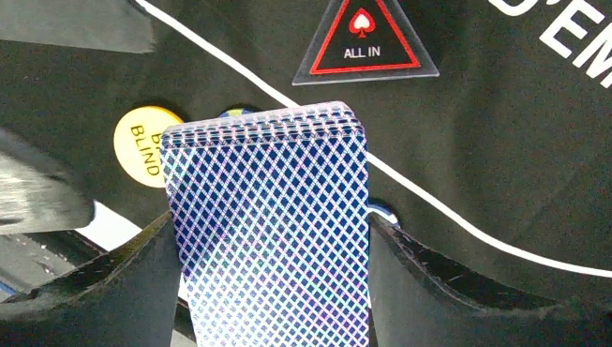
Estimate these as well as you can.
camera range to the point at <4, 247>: 28.4 centimetres.
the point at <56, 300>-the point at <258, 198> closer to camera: The point at <56, 300>.
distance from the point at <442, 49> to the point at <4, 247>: 32.6 centimetres.
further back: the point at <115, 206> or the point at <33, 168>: The point at <115, 206>.
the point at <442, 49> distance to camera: 20.2 centimetres.
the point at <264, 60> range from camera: 21.4 centimetres.
